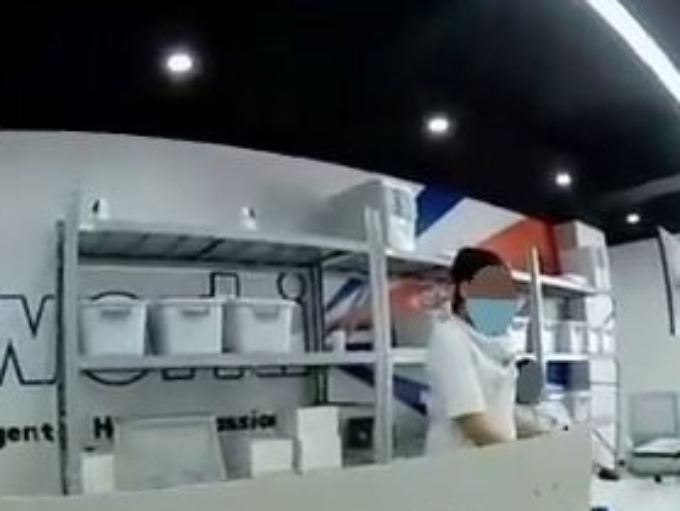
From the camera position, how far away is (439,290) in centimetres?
363.1

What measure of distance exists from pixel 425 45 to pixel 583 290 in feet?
7.853

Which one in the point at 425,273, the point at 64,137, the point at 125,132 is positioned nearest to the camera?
the point at 64,137

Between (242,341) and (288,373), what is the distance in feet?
2.614

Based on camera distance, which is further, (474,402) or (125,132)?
(125,132)

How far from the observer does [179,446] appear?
1.917 metres

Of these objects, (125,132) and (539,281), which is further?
(539,281)

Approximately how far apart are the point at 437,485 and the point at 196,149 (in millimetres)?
2927

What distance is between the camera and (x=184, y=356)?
79.46 inches

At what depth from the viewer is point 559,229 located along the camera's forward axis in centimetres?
503.7

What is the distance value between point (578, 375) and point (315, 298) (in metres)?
2.749

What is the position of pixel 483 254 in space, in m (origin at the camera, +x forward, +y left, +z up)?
(1.731, -0.496, 0.022)

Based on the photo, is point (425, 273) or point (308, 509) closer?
point (308, 509)

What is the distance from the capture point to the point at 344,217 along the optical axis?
10.422ft

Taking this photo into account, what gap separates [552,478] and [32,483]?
2.485 meters

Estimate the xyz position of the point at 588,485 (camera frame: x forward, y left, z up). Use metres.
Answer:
(0.357, -0.215, -0.165)

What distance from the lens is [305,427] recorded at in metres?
2.341

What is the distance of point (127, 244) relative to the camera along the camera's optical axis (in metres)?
2.182

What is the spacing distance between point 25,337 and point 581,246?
14.977 feet

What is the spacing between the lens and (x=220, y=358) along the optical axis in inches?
82.17

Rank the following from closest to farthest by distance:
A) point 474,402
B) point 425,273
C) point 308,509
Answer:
point 308,509, point 474,402, point 425,273

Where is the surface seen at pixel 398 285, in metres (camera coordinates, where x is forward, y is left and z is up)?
(3.450, -0.392, -0.191)

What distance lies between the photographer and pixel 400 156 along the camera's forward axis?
392.7 cm
